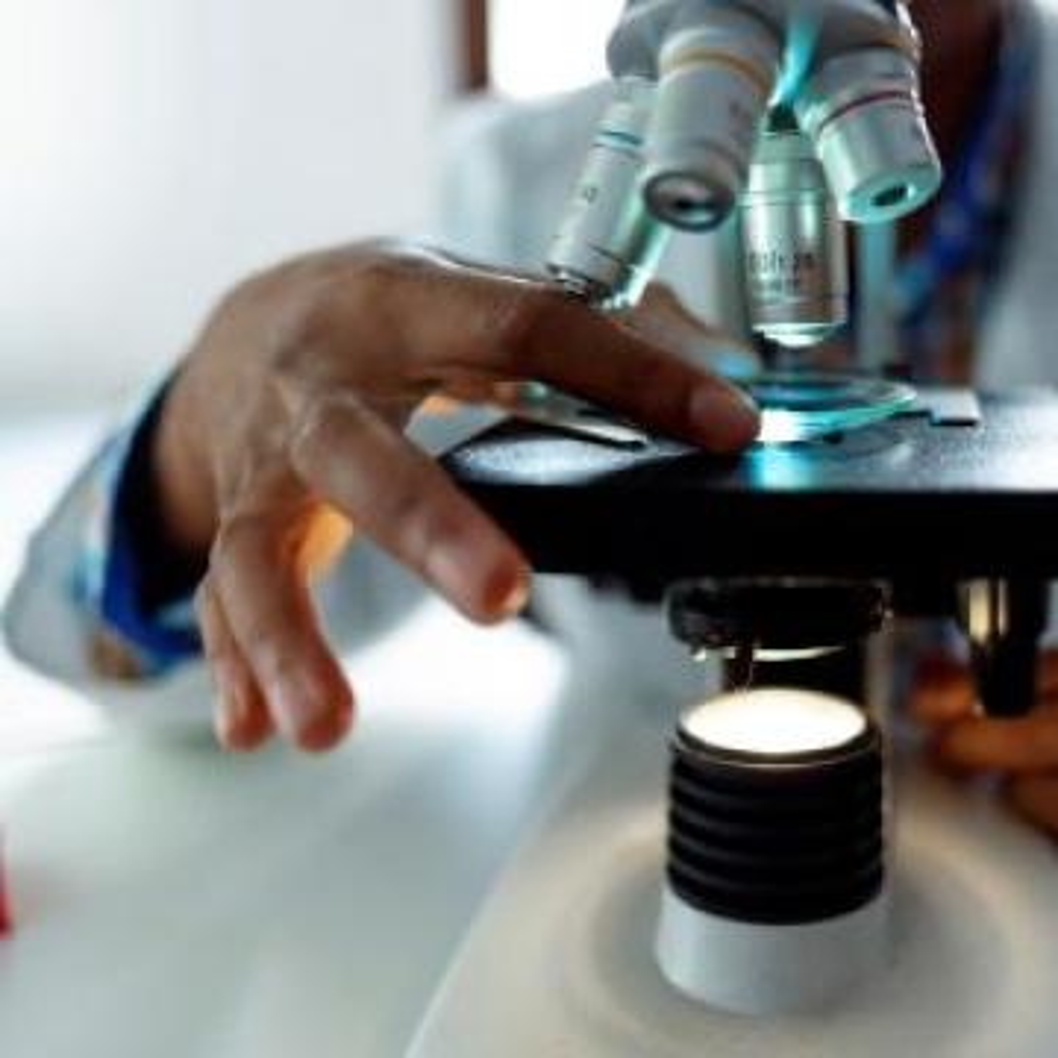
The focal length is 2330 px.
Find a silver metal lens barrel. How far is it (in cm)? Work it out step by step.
Pixel: (609, 210)
Opposite edges: (598, 304), (630, 80)
Size in pixels = √((630 - 598)² + (304 - 80)²) = 226 px
Actual size ≈ 4.2 cm
Distance = focal length × actual size / size in pixels = 2330 × 4.2 / 226 = 43.3 cm
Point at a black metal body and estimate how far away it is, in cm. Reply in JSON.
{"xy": [844, 515], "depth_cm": 42.2}
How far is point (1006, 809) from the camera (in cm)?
54.1
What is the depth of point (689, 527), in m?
0.428
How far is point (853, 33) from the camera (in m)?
0.420
